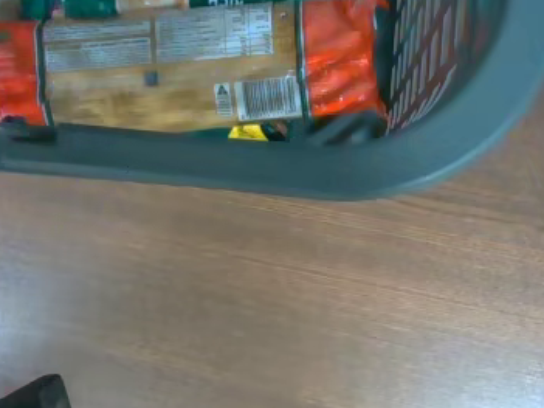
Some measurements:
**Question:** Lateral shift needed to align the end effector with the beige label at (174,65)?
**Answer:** 103 millimetres to the left, approximately.

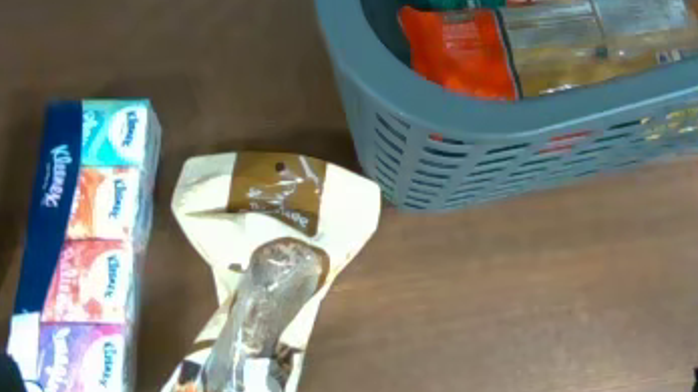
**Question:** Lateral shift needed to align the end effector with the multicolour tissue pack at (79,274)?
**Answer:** 197 millimetres to the left, approximately.

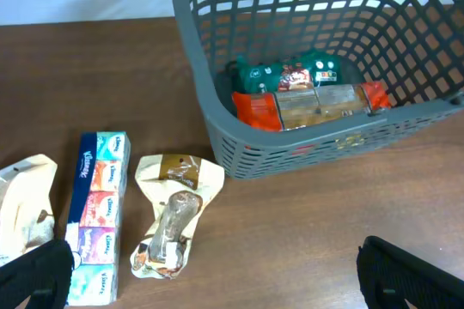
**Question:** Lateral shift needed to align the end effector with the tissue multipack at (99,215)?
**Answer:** 190 millimetres to the left, approximately.

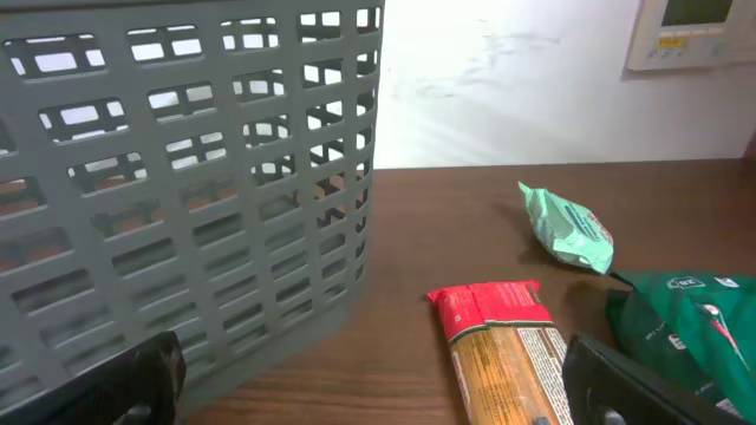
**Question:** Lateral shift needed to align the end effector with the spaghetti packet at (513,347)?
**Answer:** 92 millimetres to the right, approximately.

